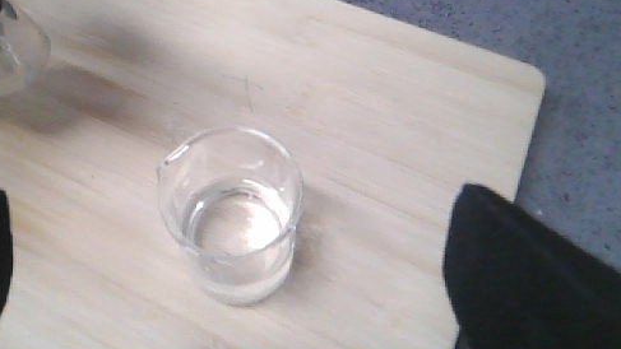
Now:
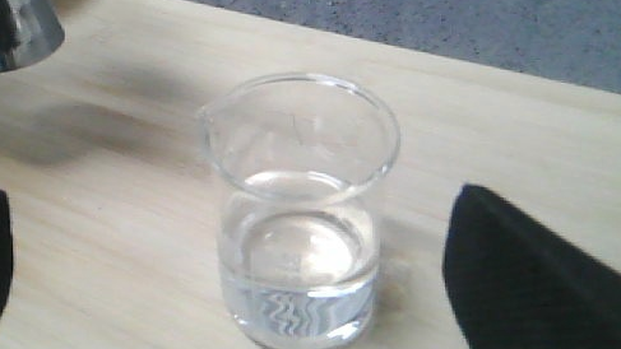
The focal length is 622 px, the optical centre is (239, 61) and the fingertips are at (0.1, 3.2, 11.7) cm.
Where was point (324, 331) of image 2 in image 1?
[255, 287]
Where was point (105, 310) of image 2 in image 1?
[101, 266]
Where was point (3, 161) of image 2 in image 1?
[9, 128]
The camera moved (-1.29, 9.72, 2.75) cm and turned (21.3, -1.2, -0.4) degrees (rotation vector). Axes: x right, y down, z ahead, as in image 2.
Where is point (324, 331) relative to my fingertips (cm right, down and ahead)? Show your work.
In image 1: (255, 287)
Lens distortion: small
Without the rotation = (255, 287) rotated by (-21.3, 1.2, 0.4) degrees = (271, 607)
Parallax in y = 607 - 331 = 276 px
Pixels from centre = 607 - 61 = 546 px
Depth = (focal length · move down - pixels from centre · move ahead) / parallax = (622 · 9.72 - 546 · 2.75) / 276 = (6045.84 - 1501.5) / 276 = 4544.34 / 276 = 16.5 cm
Right of the camera = (x - centre x) · depth / focal length = (324 - 239) · 16.5 / 622 = 2.3 cm
Down from the camera = (y - centre y) · depth / focal length = (331 - 61) · 16.5 / 622 = 7.2 cm
From the fingertips = (right, down, depth) - fingertips = (2.3, 7.2, 16.5) - (0.1, 3.2, 11.7) = (2.2, 4.0, 4.8) cm
Would the fingertips close on that exact spot? no
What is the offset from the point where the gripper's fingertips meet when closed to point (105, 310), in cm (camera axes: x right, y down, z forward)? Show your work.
In image 1: (101, 266)
Lens distortion: small
Without the rotation = (101, 266) rotated by (-21.3, 1.2, 0.4) degrees = (82, 571)
Parallax in y = 571 - 310 = 261 px
Pixels from centre = 571 - 61 = 510 px
Depth = (focal length · move down - pixels from centre · move ahead) / parallax = (622 · 9.72 - 510 · 2.75) / 261 = (6045.84 - 1402.5) / 261 = 4643.34 / 261 = 17.8 cm
Right of the camera = (x - centre x) · depth / focal length = (105 - 239) · 17.8 / 622 = -3.8 cm
Down from the camera = (y - centre y) · depth / focal length = (310 - 61) · 17.8 / 622 = 7.1 cm
From the fingertips = (right, down, depth) - fingertips = (-3.8, 7.1, 17.8) - (0.1, 3.2, 11.7) = (-3.9, 3.9, 6.1) cm
Would the fingertips close on that exact spot? no
